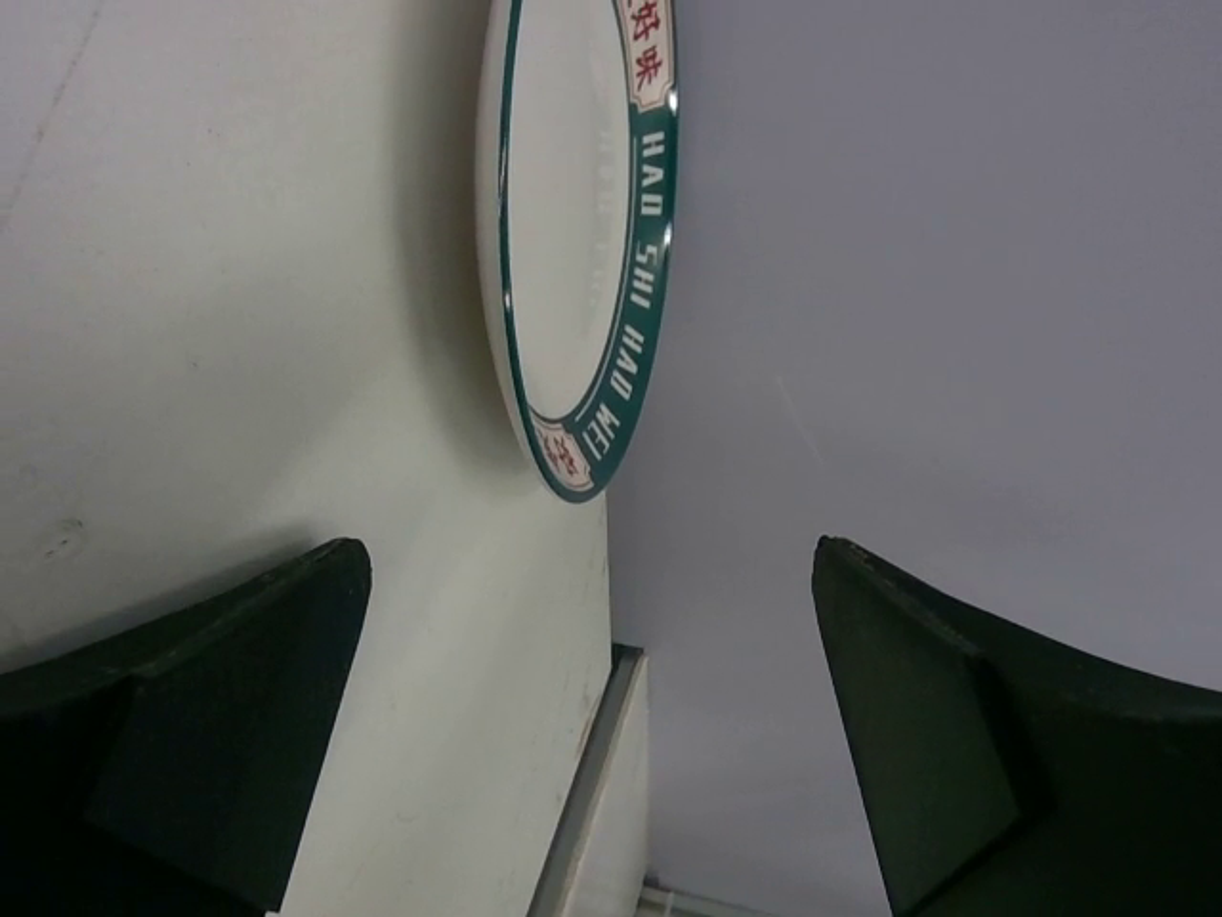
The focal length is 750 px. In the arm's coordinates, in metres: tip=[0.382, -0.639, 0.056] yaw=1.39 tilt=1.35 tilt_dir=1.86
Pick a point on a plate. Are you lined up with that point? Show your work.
Plate: at (579, 90)
Going straight down, the gripper lands at: (382, 525)
Offset right in the image ≈ 0.130 m
Offset up in the image ≈ 0.089 m
Image right, in the arm's axes = (cos(yaw), sin(yaw)) = (cos(1.39), sin(1.39)) = (0.180, 0.984)
Image up, in the arm's axes = (-sin(yaw), cos(yaw)) = (-0.984, 0.180)
Move = offset right * image right + offset up * image up = 0.130 * (0.180, 0.984) + 0.089 * (-0.984, 0.180) = (-0.064, 0.144) m
Goal = tip + move = (0.382, -0.639) + (-0.064, 0.144) = (0.318, -0.495) m
Length of the move = sqrt((-0.064)^2 + 0.144^2) = 0.158 m
Lined up (within 0.02 m)? 0.158 >= 0.02, so no
